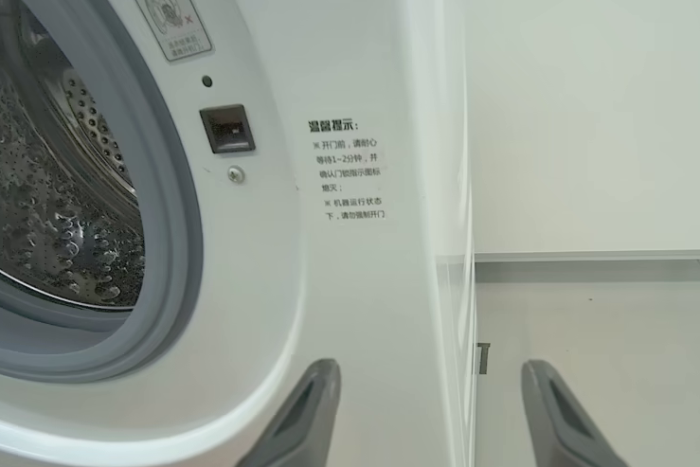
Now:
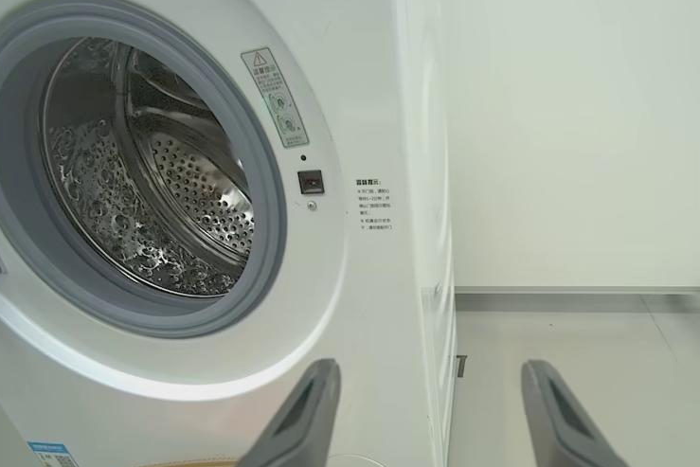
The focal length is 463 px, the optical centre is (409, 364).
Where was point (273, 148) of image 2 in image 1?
[150, 67]
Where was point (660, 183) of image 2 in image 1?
out of view
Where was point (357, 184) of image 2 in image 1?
[312, 130]
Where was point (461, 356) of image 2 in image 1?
[483, 344]
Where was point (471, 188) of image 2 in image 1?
[492, 127]
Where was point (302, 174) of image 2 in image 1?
[210, 115]
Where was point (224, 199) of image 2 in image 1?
hidden
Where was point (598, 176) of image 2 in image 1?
[660, 107]
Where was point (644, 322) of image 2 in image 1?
out of view
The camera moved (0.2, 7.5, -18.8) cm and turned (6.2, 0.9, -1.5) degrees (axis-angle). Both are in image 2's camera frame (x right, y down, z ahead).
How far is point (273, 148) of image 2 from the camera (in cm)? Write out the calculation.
Match in image 1: (150, 67)
Lens distortion: small
With the camera's turn undone = (150, 67) rotated by (-6.2, -0.9, 1.5) degrees = (163, 125)
Parallax in x = 163 - 273 = -110 px
Pixels from centre = 163 - 409 = -246 px
Depth = (focal length * move right - pixels from centre * move ahead) / parallax = (463 * 0.2 - (-246) * (-18.8)) / (-110) = (92.6 - 4624.8) / (-110) = -4532.2 / (-110) = 41.2 cm
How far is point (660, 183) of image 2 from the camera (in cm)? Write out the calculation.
Match in image 1: out of view, so can't triangulate
Depth ~ 91.6 cm
